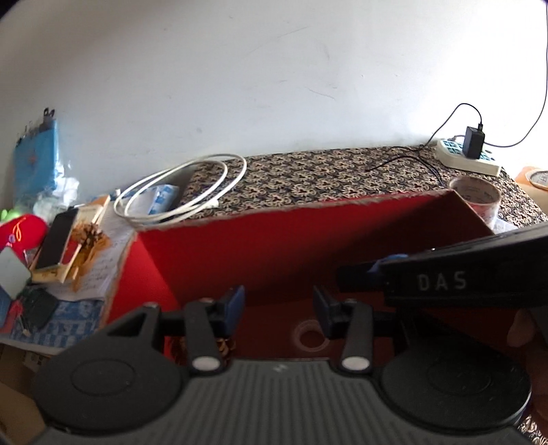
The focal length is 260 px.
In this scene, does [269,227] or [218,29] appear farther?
[218,29]

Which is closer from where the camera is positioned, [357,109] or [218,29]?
[218,29]

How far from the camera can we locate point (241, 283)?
0.750 feet

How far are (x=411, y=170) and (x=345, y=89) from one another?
22.3 cm

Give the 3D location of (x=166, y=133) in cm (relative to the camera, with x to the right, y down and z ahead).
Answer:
(-26.7, -21.6, 51.7)

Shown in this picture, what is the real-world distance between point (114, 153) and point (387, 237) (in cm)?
63.5

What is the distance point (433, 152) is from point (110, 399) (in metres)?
0.678

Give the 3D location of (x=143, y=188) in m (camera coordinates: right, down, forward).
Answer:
(-0.313, -0.088, 0.507)

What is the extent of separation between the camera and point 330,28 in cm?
39.1

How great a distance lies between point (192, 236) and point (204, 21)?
0.459 metres

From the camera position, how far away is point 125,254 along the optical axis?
0.168 metres

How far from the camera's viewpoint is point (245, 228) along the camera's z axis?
0.193 m

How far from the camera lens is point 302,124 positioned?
532 mm

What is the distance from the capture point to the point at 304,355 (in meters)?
0.212

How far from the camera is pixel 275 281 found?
0.773ft

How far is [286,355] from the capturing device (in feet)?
0.705

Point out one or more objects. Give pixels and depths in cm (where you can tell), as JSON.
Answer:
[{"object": "red cardboard box", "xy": [274, 240], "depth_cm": 20.4}, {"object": "smartphone", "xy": [57, 240]}, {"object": "clear tape roll", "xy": [310, 337]}, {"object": "power strip", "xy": [483, 166], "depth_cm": 42.8}, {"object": "large printed tape roll", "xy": [476, 199]}, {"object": "coiled white cable", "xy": [178, 192]}]

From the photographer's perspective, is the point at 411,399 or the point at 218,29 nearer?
the point at 411,399
